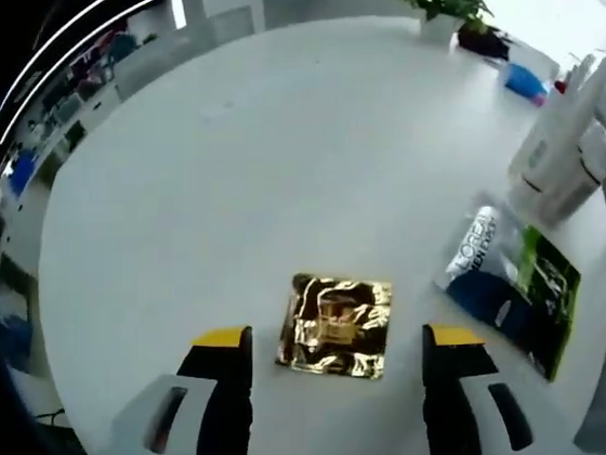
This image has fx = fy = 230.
Question: I'd like to know the distance between the point at (466, 258) and the point at (299, 121). Answer in cm.
Answer: 21.4 cm

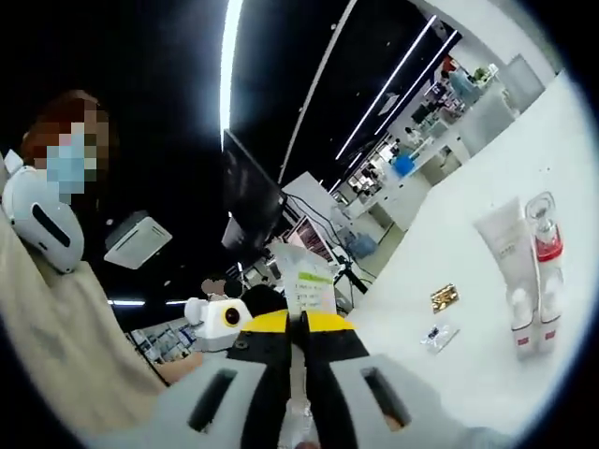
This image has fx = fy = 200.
Question: I'd like to know the distance between the point at (382, 151) and the point at (377, 244). Answer in cm.
Answer: 306.5 cm

